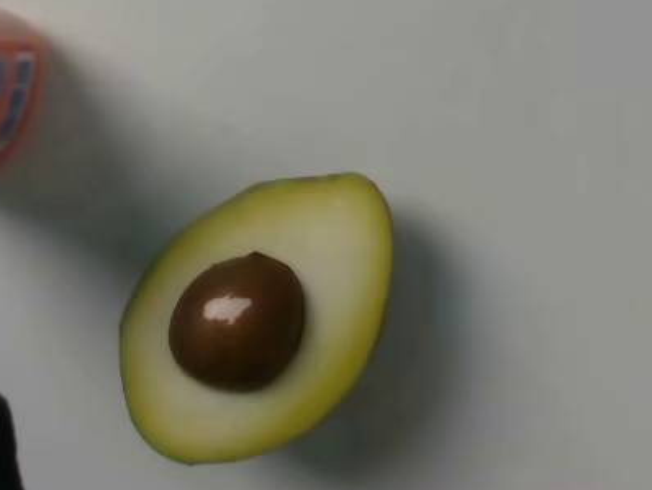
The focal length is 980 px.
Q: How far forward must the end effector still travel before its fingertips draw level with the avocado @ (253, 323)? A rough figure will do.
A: About 0.12 m
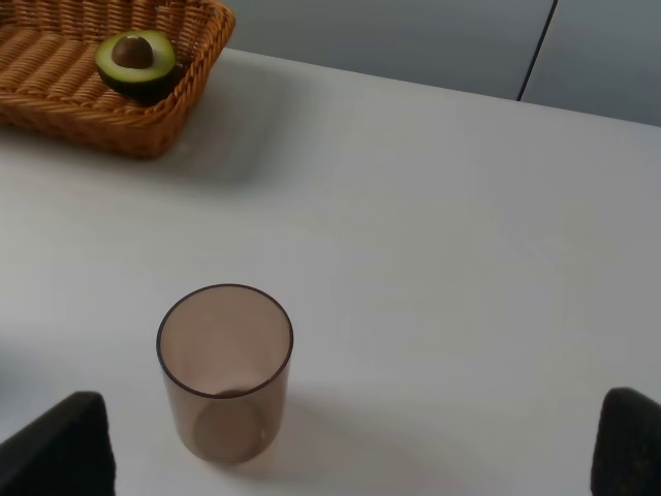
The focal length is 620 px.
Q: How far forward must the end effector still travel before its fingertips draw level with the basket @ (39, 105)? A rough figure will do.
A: About 0.38 m
